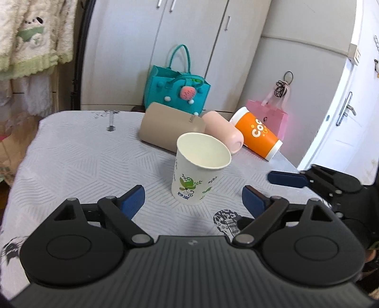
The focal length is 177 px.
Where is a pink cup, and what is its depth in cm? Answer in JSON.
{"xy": [224, 134], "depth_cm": 35.9}
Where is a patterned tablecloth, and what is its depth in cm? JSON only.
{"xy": [78, 161], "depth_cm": 23.1}
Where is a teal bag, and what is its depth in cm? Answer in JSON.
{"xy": [179, 91], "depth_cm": 79.2}
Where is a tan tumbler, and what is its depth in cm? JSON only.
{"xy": [170, 128], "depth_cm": 29.2}
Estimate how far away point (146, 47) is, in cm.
78.3
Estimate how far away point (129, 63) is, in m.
0.792
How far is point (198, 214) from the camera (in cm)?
22.3
